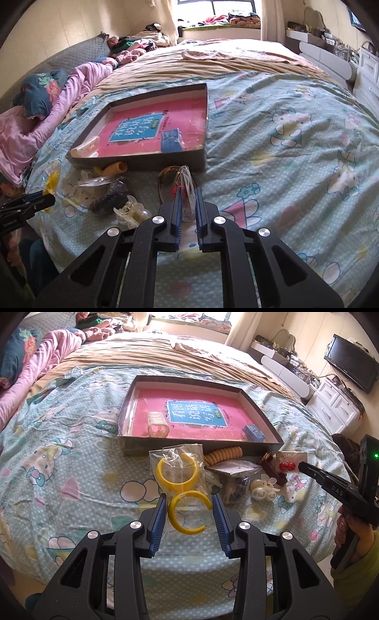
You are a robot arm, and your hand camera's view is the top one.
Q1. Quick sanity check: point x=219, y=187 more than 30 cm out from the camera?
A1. no

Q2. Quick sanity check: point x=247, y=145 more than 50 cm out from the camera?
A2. no

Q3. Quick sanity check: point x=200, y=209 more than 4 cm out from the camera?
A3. yes

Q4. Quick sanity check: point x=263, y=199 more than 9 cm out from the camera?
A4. yes

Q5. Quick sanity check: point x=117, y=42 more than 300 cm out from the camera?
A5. no

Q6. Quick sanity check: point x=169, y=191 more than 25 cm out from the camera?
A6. no

